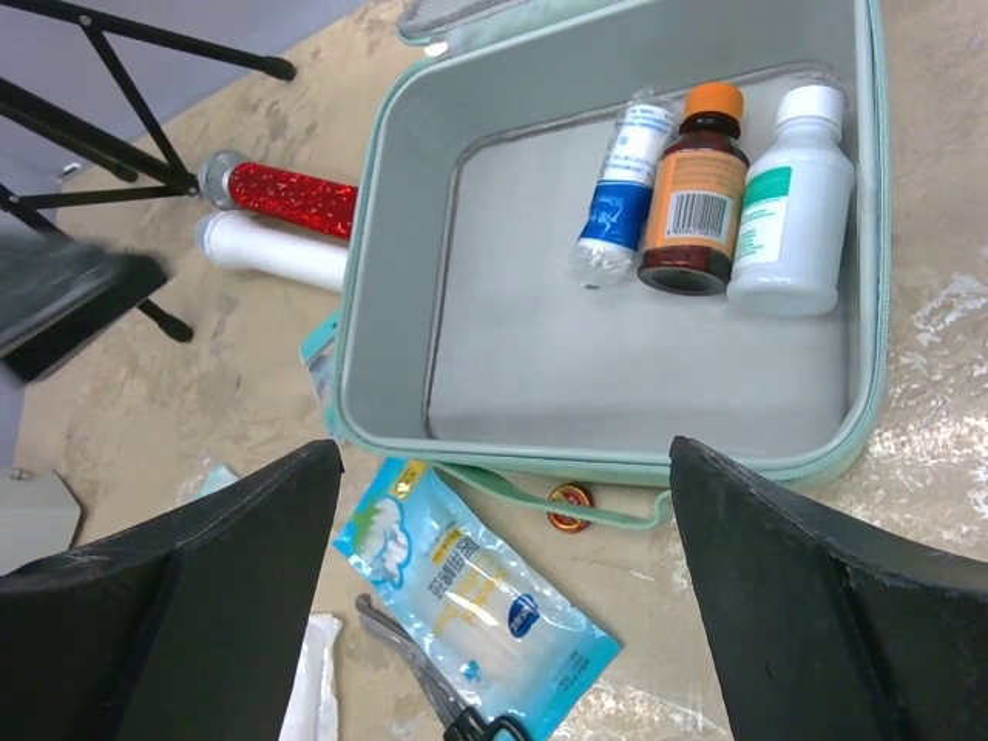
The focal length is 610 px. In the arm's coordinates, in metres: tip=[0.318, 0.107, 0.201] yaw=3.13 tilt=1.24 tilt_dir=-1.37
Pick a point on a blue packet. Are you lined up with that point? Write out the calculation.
Blue packet: at (516, 649)
Where the gripper would land if lowered vertically: (694, 510)
Offset right in the picture ≈ -0.097 m
Offset up in the picture ≈ -0.068 m
Picture right, in the arm's axes = (cos(yaw), sin(yaw)) = (cos(3.13), sin(3.13)) = (-1.000, 0.012)
Picture up, in the arm's axes = (-sin(yaw), cos(yaw)) = (-0.012, -1.000)
Move = offset right * picture right + offset up * picture up = -0.097 * (-1.000, 0.012) + (-0.068) * (-0.012, -1.000) = (0.098, 0.067) m
New position = tip + move = (0.318, 0.107) + (0.098, 0.067) = (0.416, 0.174) m
Length of the move = sqrt(0.098^2 + 0.067^2) = 0.119 m
Lined up (within 0.02 m)? 0.119 >= 0.02, so no
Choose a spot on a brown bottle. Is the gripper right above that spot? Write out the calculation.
Brown bottle: at (687, 247)
Where the gripper would land if lowered vertically: (694, 510)
Offset right in the picture ≈ 0.021 m
Offset up in the picture ≈ 0.113 m
Picture right, in the arm's axes = (cos(yaw), sin(yaw)) = (cos(3.13), sin(3.13)) = (-1.000, 0.012)
Picture up, in the arm's axes = (-sin(yaw), cos(yaw)) = (-0.012, -1.000)
Move = offset right * picture right + offset up * picture up = 0.021 * (-1.000, 0.012) + 0.113 * (-0.012, -1.000) = (-0.022, -0.113) m
New position = tip + move = (0.318, 0.107) + (-0.022, -0.113) = (0.296, -0.006) m
Length of the move = sqrt((-0.022)^2 + (-0.113)^2) = 0.115 m
Lined up (within 0.02 m)? 0.115 >= 0.02, so no
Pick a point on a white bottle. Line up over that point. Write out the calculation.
White bottle: at (800, 184)
Where the gripper would land if lowered vertically: (694, 510)
Offset right in the picture ≈ 0.071 m
Offset up in the picture ≈ 0.129 m
Picture right, in the arm's axes = (cos(yaw), sin(yaw)) = (cos(3.13), sin(3.13)) = (-1.000, 0.012)
Picture up, in the arm's axes = (-sin(yaw), cos(yaw)) = (-0.012, -1.000)
Move = offset right * picture right + offset up * picture up = 0.071 * (-1.000, 0.012) + 0.129 * (-0.012, -1.000) = (-0.073, -0.128) m
New position = tip + move = (0.318, 0.107) + (-0.073, -0.128) = (0.245, -0.021) m
Length of the move = sqrt((-0.073)^2 + (-0.128)^2) = 0.147 m
Lined up already (within 0.02 m)? 0.147 >= 0.02, so no
